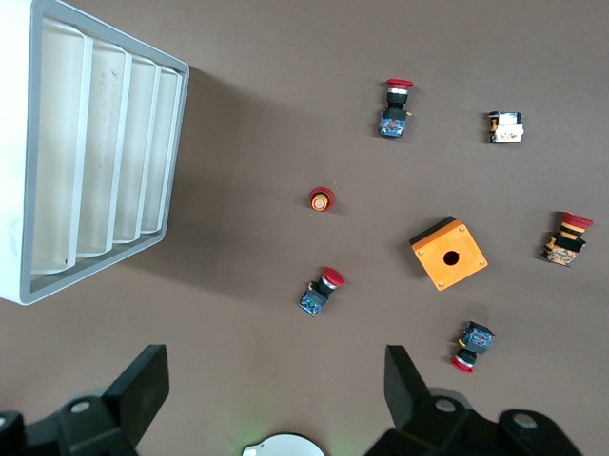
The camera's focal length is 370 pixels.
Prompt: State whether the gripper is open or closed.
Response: It is open.

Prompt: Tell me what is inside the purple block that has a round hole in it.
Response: The block with the hole is orange, not purple.

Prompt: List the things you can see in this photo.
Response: A white slatted tray-like object with a grey rim, an orange and black block with a hole, several small toy figures or figure parts, a white rounded object and black gripper fingers.

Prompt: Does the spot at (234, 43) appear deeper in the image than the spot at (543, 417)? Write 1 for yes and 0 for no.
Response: 1

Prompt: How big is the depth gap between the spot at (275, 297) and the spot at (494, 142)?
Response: 3.8 inches farther.

